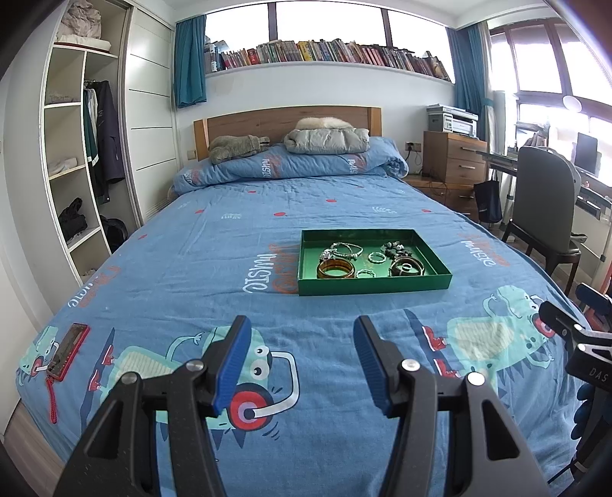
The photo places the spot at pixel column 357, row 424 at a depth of 21.5cm.
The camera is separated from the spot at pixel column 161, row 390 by 6.5cm.
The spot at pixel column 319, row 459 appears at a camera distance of 18.3cm.
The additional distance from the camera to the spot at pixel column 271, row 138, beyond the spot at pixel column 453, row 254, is 118.8cm.
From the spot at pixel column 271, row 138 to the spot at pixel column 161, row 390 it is 192.8cm.
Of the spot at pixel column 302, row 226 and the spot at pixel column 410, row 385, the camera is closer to the spot at pixel column 410, row 385.
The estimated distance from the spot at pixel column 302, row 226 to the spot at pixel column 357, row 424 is 56.7cm.
